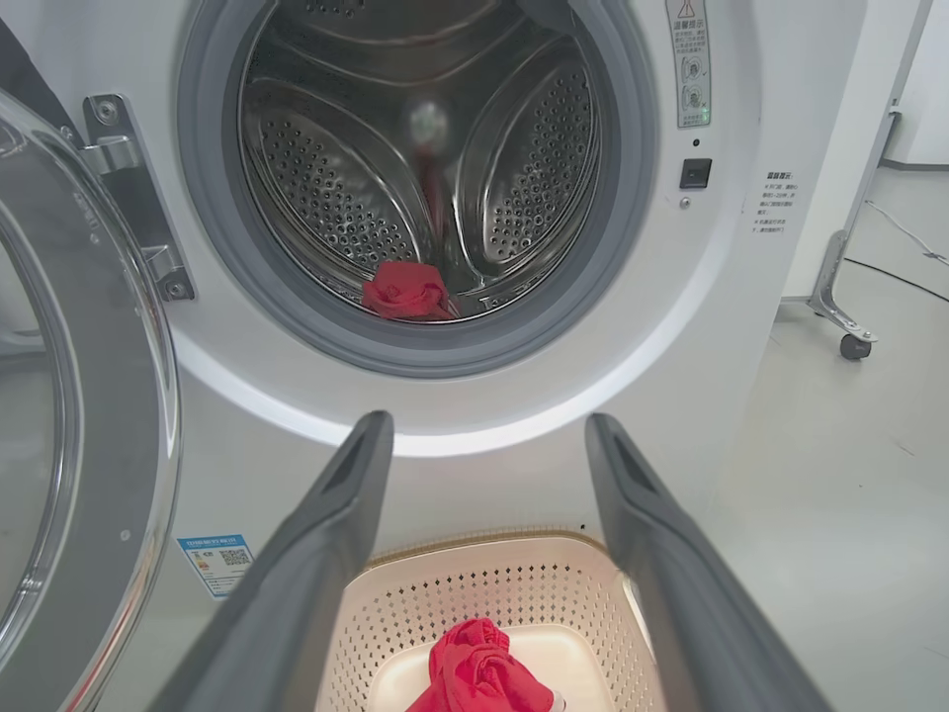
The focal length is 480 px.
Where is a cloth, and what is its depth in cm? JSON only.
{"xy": [403, 295], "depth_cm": 44.4}
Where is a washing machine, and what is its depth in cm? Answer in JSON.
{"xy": [157, 184], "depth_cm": 31.0}
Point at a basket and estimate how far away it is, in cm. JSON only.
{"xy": [544, 584], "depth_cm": 49.3}
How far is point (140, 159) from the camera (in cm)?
29.7
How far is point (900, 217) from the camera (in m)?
1.827
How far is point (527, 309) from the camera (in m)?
0.413
